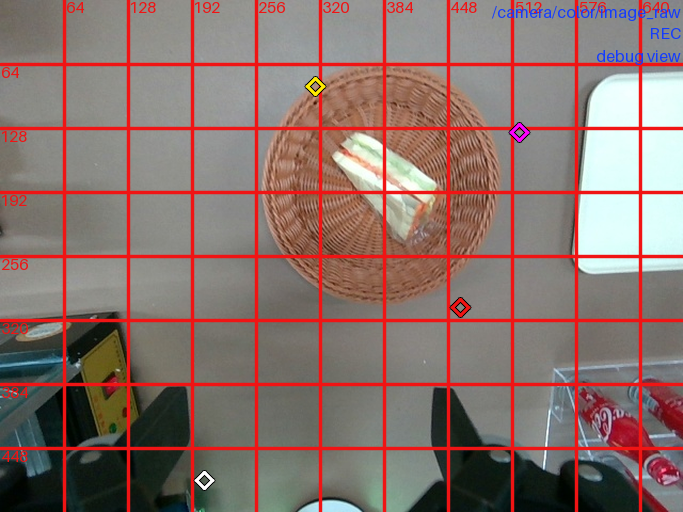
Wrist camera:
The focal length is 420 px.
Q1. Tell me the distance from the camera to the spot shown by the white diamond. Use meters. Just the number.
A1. 0.676

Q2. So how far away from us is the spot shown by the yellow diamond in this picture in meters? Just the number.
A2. 0.476

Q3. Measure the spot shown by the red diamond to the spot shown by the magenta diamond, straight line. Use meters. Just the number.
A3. 0.256

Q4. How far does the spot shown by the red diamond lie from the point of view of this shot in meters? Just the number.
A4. 0.612

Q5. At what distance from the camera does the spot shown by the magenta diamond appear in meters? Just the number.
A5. 0.550

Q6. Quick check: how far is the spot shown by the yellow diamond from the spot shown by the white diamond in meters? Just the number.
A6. 0.628

